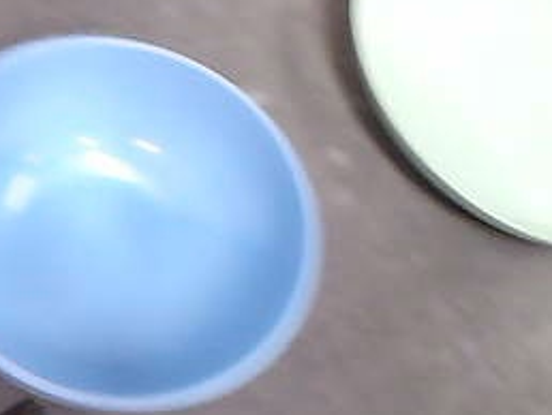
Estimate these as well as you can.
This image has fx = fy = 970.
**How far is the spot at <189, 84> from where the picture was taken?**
15 inches from the camera.

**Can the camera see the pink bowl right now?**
nope

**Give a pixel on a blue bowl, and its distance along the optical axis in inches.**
<108, 219>, 15 inches

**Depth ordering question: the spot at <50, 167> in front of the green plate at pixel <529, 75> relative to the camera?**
yep

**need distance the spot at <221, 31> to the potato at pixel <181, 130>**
I can't answer that: there isn't a potato in the photo.

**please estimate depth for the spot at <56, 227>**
15 inches, roughly.

